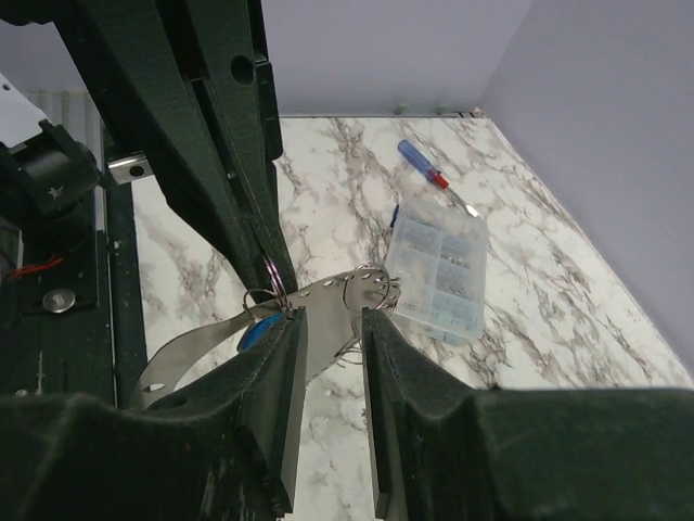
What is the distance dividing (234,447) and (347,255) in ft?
1.725

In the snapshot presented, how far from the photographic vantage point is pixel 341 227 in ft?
2.020

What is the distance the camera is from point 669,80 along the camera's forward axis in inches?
23.61

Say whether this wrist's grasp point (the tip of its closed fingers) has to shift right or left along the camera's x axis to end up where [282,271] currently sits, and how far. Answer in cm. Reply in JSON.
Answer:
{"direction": "left", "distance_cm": 1.9}

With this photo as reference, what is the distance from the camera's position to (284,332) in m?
0.116

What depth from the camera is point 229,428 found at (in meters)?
0.061

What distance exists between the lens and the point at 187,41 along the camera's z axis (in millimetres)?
145

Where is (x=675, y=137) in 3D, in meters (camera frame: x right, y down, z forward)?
(0.467, -0.182, 0.604)

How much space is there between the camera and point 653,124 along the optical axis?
628 mm

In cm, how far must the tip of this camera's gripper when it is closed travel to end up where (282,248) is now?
3.2

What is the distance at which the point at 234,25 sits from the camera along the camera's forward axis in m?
0.142

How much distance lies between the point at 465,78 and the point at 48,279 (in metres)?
0.818

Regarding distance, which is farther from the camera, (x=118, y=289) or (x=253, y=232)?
(x=118, y=289)

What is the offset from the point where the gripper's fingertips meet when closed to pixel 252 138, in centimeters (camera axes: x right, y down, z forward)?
(-2.9, -6.4, 0.3)

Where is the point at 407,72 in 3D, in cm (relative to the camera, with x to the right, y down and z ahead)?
(11.0, -37.1, 82.1)

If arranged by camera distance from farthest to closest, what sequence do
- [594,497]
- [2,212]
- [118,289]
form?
[118,289] > [2,212] > [594,497]

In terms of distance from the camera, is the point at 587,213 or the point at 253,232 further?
the point at 587,213

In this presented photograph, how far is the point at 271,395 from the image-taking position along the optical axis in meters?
0.089

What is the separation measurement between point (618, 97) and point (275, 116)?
0.687m

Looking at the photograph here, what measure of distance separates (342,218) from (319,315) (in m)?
0.467

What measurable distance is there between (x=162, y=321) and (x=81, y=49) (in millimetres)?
375

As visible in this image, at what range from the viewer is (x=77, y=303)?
45.2 cm

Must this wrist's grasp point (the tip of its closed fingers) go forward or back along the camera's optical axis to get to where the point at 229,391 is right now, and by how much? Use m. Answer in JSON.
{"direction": "back", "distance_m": 0.071}

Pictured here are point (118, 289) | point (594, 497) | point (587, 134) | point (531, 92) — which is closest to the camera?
point (594, 497)

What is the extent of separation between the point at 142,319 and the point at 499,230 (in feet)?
1.772

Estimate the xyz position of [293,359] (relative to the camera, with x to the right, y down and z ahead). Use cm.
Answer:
(-1.6, 2.7, 11.9)

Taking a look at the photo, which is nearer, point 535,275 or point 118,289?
point 118,289
